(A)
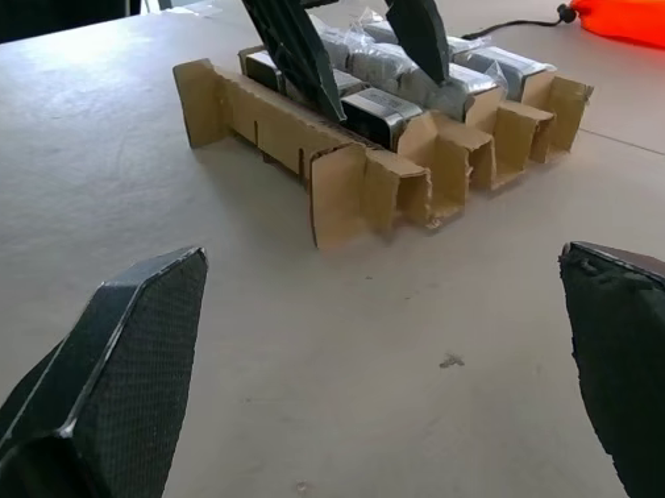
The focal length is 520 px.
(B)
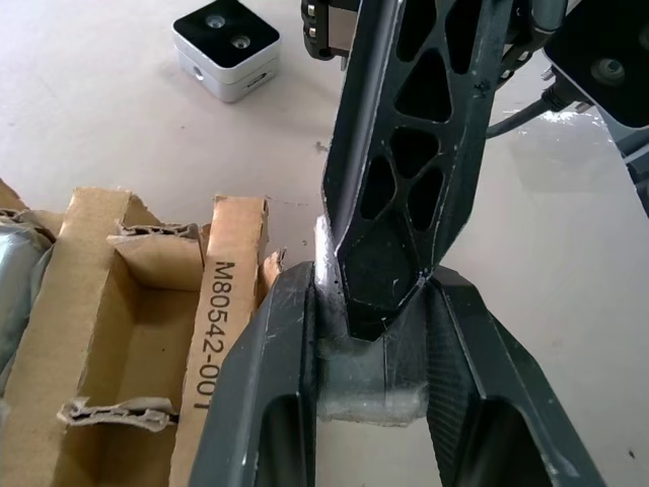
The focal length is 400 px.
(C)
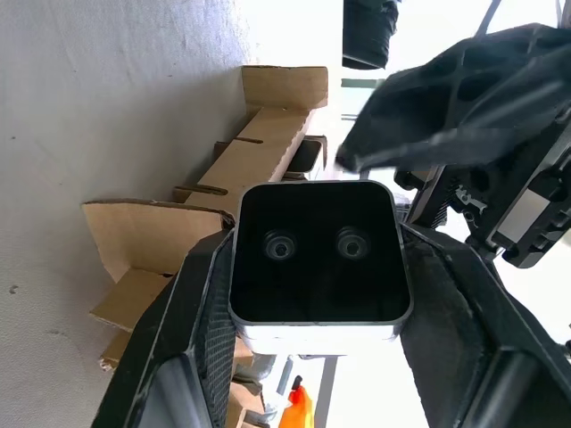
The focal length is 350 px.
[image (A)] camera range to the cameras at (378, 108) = 9.5 inches
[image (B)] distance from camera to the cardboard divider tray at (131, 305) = 5.4 inches
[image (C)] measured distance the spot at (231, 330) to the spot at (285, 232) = 1.1 inches
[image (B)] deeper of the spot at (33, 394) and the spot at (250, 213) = the spot at (250, 213)
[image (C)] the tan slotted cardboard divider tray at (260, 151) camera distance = 6.7 inches
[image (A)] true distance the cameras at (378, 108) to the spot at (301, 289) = 3.7 inches
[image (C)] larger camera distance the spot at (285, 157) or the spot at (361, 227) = the spot at (285, 157)
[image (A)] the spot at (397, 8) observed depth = 10.1 inches
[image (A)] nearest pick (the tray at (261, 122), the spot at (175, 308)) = the spot at (175, 308)
